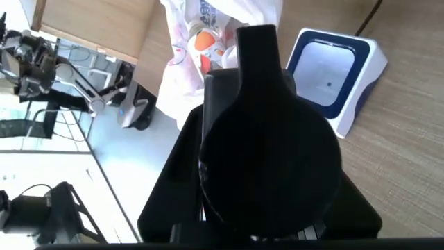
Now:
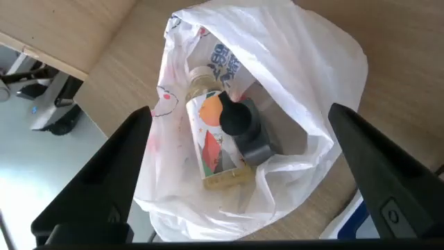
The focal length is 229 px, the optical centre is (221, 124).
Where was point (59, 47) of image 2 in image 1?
[116, 42]
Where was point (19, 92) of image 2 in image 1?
[110, 101]
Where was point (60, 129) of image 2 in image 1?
[141, 124]
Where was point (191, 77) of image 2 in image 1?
[189, 28]
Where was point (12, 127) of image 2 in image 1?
[112, 132]
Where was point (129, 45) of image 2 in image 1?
[158, 27]
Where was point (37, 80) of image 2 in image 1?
[119, 90]
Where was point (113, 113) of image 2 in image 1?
[155, 77]
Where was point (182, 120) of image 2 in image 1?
[190, 61]
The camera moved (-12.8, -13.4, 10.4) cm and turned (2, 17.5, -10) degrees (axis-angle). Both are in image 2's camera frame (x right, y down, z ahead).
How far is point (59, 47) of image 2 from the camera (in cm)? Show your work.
Match in image 1: (116, 42)
Lens distortion: small
With the camera's turn undone = (116, 42) rotated by (-2, -17.5, 10) degrees = (37, 8)
Shift in y = 8 - 47 = -39 px
Pixels from centre = 8 - 124 = -116 px
Depth = (focal length * move down - pixels from centre * move ahead) / shift = (229 * (-13.4) - (-116) * 10.4) / (-39) = (-3068.6 - (-1206.4)) / (-39) = -1862.2 / (-39) = 47.7 cm
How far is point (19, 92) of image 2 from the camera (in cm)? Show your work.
Match in image 1: (110, 101)
Lens distortion: small
With the camera's turn undone = (110, 101) rotated by (-2, -17.5, 10) degrees = (13, 74)
Shift in y = 74 - 92 = -18 px
Pixels from centre = 74 - 124 = -50 px
Depth = (focal length * move down - pixels from centre * move ahead) / shift = (229 * (-13.4) - (-50) * 10.4) / (-18) = (-3068.6 - (-520)) / (-18) = -2548.6 / (-18) = 141.6 cm
